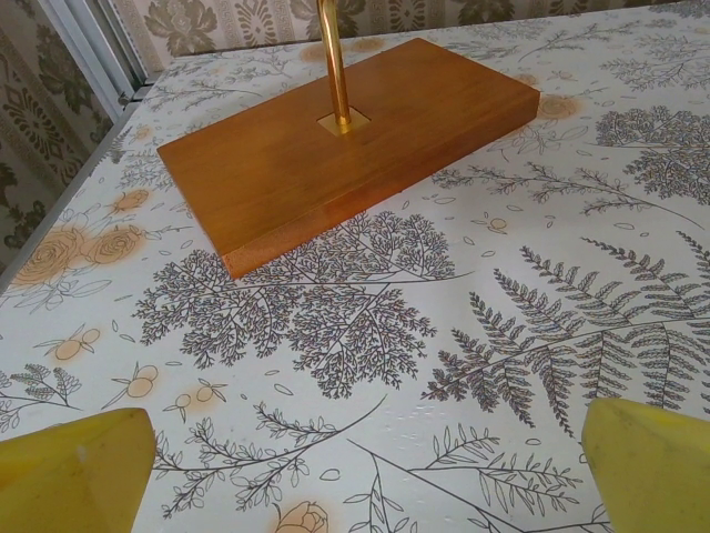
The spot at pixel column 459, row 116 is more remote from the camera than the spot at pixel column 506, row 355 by 8.5 cm.
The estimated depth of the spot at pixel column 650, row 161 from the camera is 23.5 cm.
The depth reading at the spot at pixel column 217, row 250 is 20.9 cm.
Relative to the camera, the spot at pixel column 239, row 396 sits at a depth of 17.5 cm.
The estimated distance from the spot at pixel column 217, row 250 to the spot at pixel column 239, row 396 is 7.2 cm.
